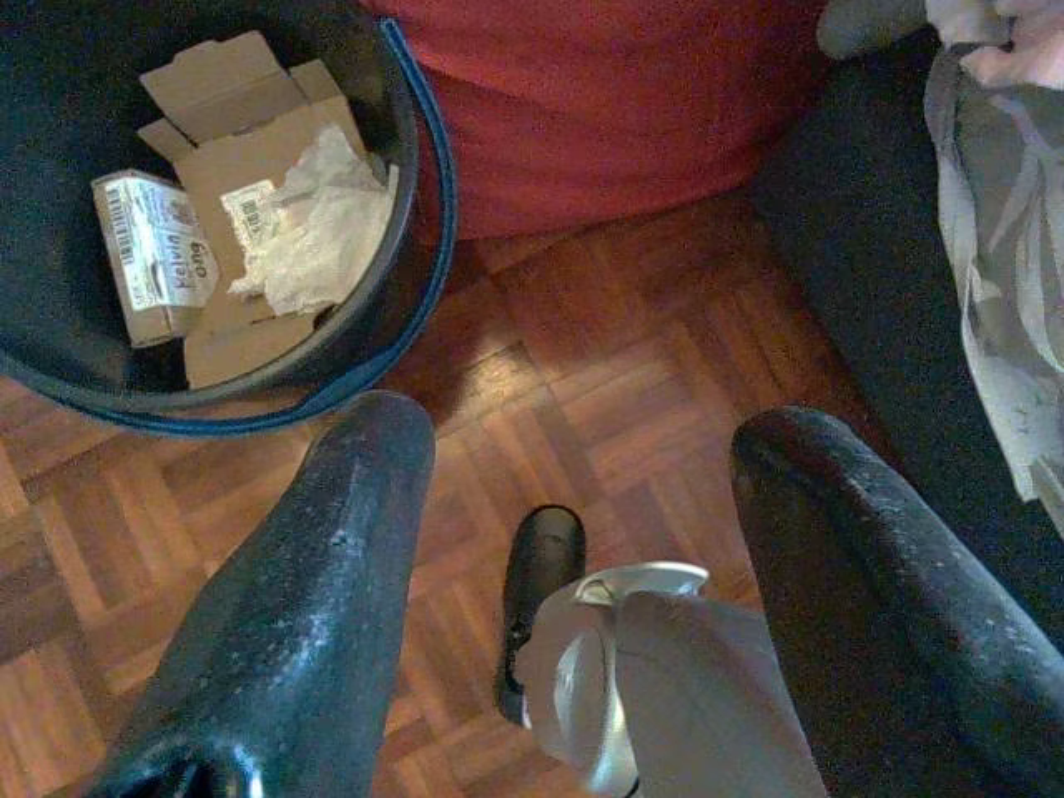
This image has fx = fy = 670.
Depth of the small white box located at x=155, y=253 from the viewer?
about 19.6 inches
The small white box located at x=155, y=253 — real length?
about 4.9 inches
